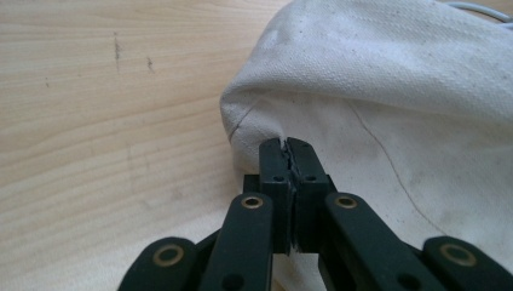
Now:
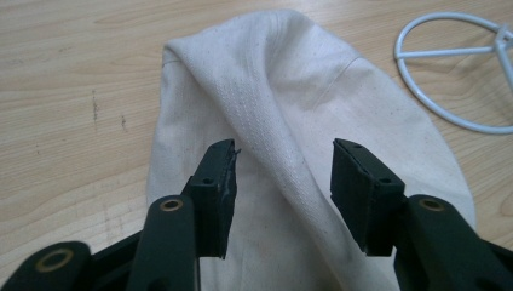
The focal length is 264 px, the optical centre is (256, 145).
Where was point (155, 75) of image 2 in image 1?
[184, 26]
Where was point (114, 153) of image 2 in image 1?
[139, 92]
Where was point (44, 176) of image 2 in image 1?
[53, 109]
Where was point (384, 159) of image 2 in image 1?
hidden
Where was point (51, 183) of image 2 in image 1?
[62, 117]
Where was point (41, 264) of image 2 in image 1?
on the gripper
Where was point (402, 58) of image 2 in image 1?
hidden
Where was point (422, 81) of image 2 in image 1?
hidden
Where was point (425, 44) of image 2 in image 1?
hidden
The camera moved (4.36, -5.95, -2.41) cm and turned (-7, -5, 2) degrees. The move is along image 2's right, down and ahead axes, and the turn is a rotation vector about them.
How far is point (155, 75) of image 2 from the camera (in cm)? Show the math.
Match in image 1: (184, 26)
Lens distortion: small
With the camera's turn undone = (184, 26) rotated by (7, 5, -2) degrees = (200, -10)
Parallax in y = -10 − 75 = -85 px
Pixels from centre = -10 − 145 = -155 px
Depth = (focal length × move down − pixels from centre × move ahead) / parallax = (264 × (-5.95) − (-155) × (-2.41)) / (-85) = (-1570.8 − 373.55) / (-85) = -1944.35 / (-85) = 22.9 cm
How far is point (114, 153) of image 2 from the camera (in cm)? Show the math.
Match in image 1: (139, 92)
Lens distortion: small
With the camera's turn undone = (139, 92) rotated by (7, 5, -2) degrees = (160, 64)
Parallax in y = 64 − 153 = -89 px
Pixels from centre = 64 − 145 = -81 px
Depth = (focal length × move down − pixels from centre × move ahead) / parallax = (264 × (-5.95) − (-81) × (-2.41)) / (-89) = (-1570.8 − 195.21) / (-89) = -1766.01 / (-89) = 19.8 cm
